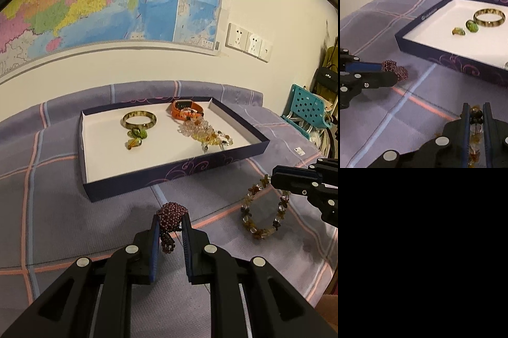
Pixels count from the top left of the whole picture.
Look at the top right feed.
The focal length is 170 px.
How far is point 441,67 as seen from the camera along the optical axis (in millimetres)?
239

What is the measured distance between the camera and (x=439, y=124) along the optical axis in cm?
18.3

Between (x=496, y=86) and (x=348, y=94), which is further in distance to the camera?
(x=496, y=86)

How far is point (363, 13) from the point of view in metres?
0.459

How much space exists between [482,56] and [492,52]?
17 millimetres

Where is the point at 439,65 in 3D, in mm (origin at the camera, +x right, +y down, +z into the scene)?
(22, -26, 243)

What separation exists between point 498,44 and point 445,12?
0.157 m

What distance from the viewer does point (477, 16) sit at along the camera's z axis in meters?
0.304

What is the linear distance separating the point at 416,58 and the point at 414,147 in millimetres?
142

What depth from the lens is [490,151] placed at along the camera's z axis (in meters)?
0.072

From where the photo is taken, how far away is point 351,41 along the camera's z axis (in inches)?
14.48

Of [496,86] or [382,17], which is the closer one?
[496,86]

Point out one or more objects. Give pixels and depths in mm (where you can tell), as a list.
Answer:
- red bracelet (398, 69)
- tray (496, 77): 185 mm

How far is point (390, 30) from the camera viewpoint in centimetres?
34.9

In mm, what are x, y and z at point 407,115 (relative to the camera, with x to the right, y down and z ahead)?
(-21, 37, 202)

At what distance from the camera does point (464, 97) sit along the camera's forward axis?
19.7cm

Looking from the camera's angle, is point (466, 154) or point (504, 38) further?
point (504, 38)

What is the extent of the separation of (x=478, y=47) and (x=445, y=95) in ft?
0.327
